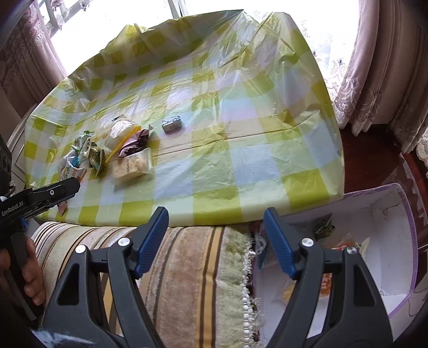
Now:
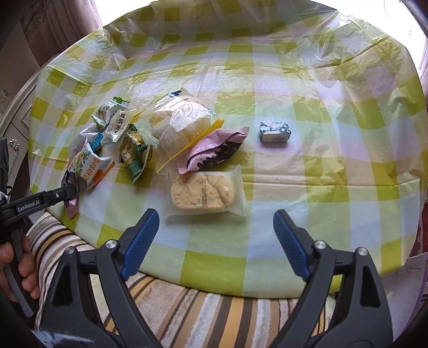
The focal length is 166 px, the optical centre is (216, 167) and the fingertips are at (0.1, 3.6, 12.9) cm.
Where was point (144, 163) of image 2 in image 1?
[100, 161]
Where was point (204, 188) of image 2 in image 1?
[128, 163]
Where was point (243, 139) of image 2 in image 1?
[148, 132]
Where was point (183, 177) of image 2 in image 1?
[119, 161]
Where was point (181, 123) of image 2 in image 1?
[116, 133]
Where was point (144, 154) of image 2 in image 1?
[100, 156]
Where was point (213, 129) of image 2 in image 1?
[134, 132]
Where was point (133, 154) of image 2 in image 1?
[95, 158]
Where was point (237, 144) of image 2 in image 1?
[146, 136]
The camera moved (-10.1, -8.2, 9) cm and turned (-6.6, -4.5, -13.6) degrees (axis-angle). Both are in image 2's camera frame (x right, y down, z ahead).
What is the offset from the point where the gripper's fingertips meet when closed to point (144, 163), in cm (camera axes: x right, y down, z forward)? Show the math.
Match in image 1: (100, 161)
Lens distortion: too large to triangulate
Depth: about 16.9 cm
Right of the camera: about -7.9 cm
Down from the camera: about -0.4 cm
From the fingertips = (right, down, depth) - fingertips = (-7.9, -0.4, 16.9) - (0.1, 3.6, 12.9) = (-8.0, -4.0, 4.0) cm
Between the fingers? no
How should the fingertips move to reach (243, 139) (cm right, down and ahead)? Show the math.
Match in image 1: (148, 132)
Lens distortion: too large to triangulate
Depth: about 16.2 cm
Right of the camera = (x - centre x) * depth / focal length = (243 - 216) * 16.2 / 166 = 2.6 cm
Down from the camera = (y - centre y) * depth / focal length = (139 - 167) * 16.2 / 166 = -2.7 cm
From the fingertips = (right, down, depth) - fingertips = (2.6, -2.7, 16.2) - (0.1, 3.6, 12.9) = (2.5, -6.3, 3.3) cm
Between the fingers? no
